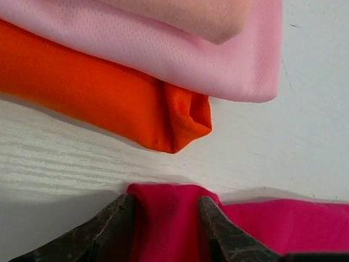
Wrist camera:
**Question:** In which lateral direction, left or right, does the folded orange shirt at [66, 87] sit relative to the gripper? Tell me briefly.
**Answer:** From what I can see, left.

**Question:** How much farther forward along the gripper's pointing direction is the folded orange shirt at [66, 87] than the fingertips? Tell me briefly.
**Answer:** Still 1.3 cm.

